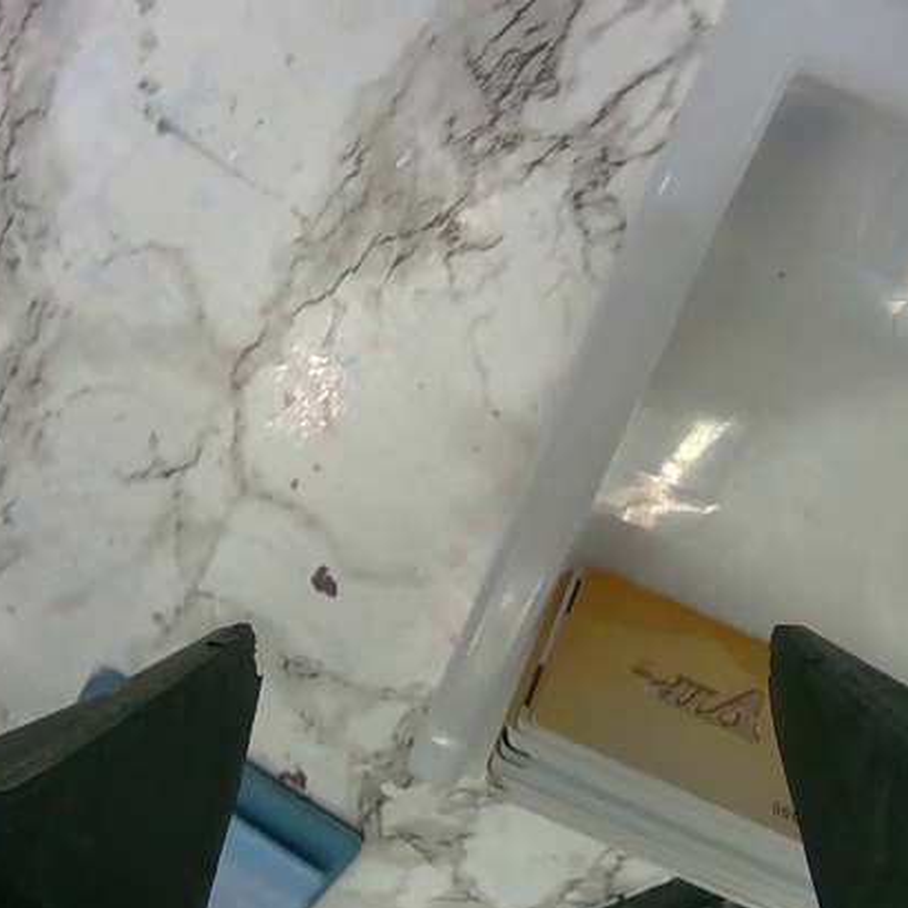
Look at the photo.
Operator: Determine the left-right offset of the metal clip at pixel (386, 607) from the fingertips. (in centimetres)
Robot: I don't see a metal clip.
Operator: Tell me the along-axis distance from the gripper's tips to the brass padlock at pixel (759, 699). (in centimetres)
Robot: I can't find the brass padlock in this picture.
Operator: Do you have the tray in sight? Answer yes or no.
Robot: Yes
